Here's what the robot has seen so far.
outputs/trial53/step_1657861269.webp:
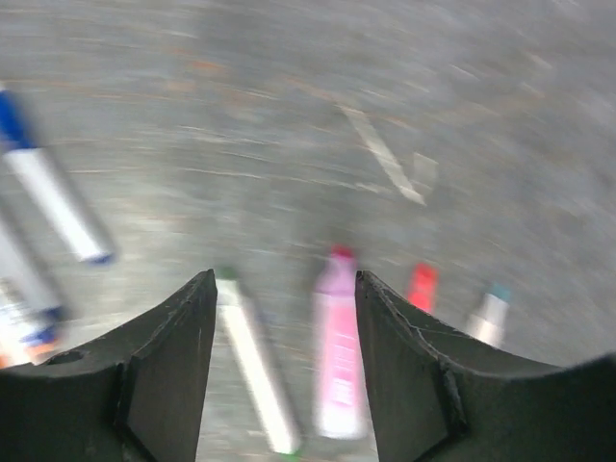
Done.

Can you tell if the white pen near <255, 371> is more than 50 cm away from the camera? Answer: nope
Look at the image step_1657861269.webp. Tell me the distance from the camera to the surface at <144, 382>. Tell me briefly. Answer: It's 7.4 cm away.
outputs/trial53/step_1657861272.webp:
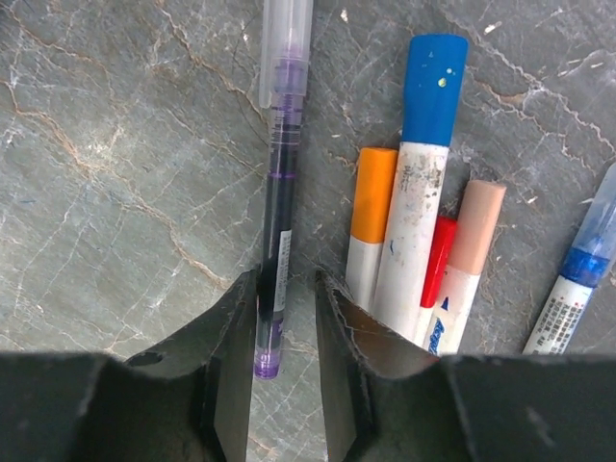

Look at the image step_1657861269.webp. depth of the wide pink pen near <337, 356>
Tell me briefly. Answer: The wide pink pen near <337, 356> sits about 22.0 cm away.
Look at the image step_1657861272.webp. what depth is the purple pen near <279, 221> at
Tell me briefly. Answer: Estimated at 13.8 cm.
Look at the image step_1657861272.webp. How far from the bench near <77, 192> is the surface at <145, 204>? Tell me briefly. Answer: Around 2.5 cm, point to point.
